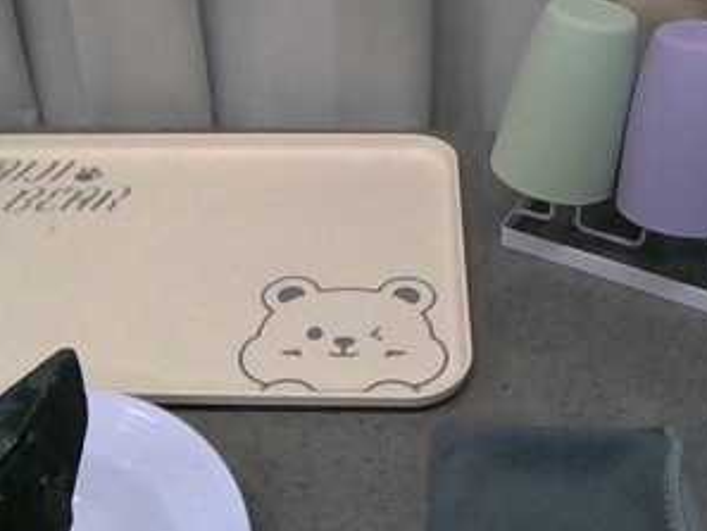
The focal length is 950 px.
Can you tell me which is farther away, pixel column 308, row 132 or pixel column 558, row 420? pixel column 308, row 132
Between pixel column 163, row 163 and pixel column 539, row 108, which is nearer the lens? pixel column 539, row 108
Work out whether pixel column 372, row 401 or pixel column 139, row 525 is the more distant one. pixel column 372, row 401
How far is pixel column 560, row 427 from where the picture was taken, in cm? 47.7
